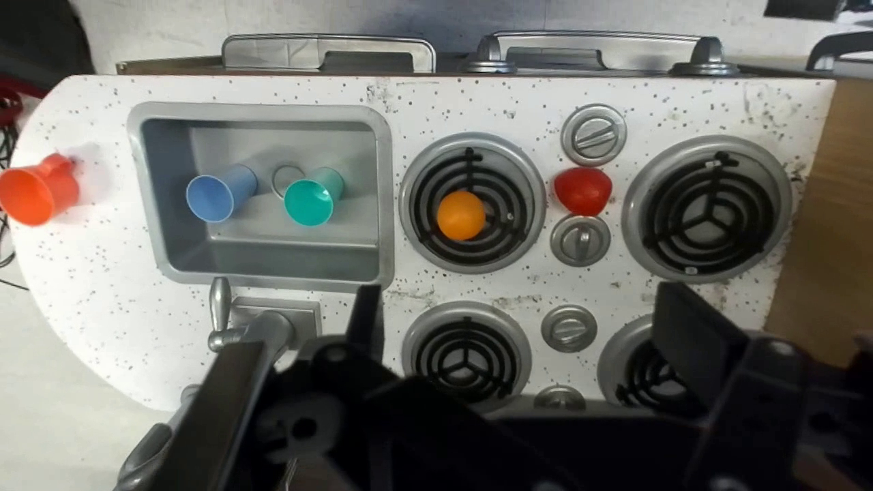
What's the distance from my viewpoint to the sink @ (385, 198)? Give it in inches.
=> Roughly 19.0 inches
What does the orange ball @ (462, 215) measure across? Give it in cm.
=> Roughly 4.4 centimeters
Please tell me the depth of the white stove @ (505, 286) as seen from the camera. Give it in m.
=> Roughly 0.501 meters
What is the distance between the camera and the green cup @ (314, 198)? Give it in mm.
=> Roughly 496 millimeters
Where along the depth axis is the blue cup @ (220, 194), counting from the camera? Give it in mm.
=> Roughly 505 millimeters
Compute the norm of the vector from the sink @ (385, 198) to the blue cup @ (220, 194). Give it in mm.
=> Roughly 170 millimeters
